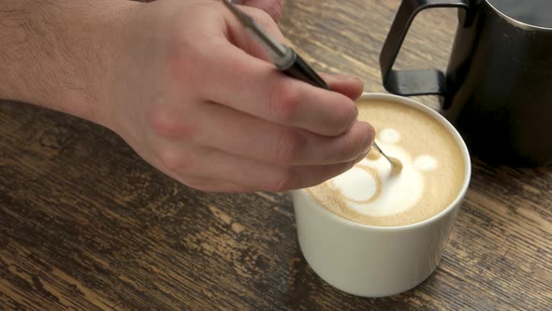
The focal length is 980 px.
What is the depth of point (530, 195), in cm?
57.3
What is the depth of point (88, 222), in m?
0.557
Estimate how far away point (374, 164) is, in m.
0.528
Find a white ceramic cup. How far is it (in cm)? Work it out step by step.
Location: (372, 244)
Endpoints: (320, 275), (470, 172)
Span in the image = √((470 - 320)² + (275 - 172)²) = 182 px
True span ≈ 9.3 cm
Distance = focal length × true span / span in the image = 980 × 9.3 / 182 = 50.1 cm
